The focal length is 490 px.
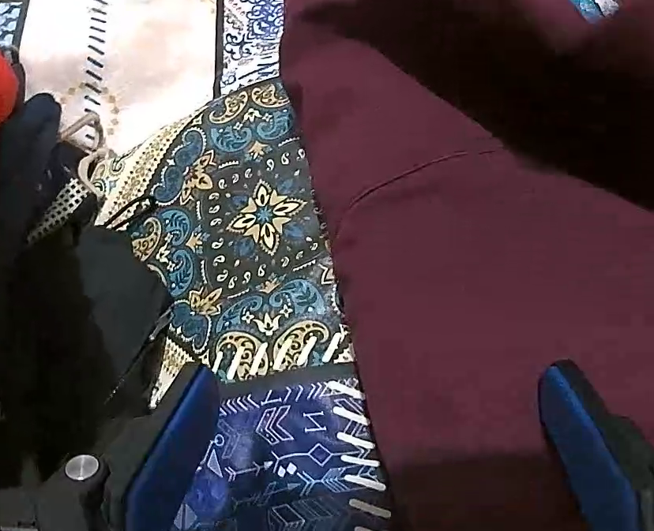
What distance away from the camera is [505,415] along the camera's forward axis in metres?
0.115

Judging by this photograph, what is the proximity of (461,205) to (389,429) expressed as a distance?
2.84 inches

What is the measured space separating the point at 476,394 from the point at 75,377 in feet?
0.475

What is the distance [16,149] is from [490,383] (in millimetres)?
216

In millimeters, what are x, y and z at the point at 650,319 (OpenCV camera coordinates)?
(95, 17, 119)

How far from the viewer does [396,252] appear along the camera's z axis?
148mm

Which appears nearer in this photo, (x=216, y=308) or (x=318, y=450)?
(x=318, y=450)

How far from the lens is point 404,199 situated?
0.153 m

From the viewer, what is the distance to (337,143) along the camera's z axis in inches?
6.89

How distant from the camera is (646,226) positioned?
135mm

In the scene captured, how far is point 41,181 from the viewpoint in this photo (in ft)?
0.665

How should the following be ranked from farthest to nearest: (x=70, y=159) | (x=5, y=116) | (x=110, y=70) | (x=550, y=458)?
1. (x=110, y=70)
2. (x=70, y=159)
3. (x=5, y=116)
4. (x=550, y=458)

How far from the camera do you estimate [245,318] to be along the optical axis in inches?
7.47

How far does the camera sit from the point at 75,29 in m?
0.294

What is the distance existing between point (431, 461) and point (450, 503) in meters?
0.013

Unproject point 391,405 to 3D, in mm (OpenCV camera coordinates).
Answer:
(18, 40, 131)

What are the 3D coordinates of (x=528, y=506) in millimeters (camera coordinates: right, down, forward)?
(49, 61, 103)

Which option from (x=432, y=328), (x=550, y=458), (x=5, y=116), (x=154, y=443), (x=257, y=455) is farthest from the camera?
(x=5, y=116)

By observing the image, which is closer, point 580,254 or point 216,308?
point 580,254

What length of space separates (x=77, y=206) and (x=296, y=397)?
0.144m

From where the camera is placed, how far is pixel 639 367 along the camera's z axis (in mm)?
113

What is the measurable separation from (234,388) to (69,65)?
0.268 metres

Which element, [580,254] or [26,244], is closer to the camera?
[580,254]
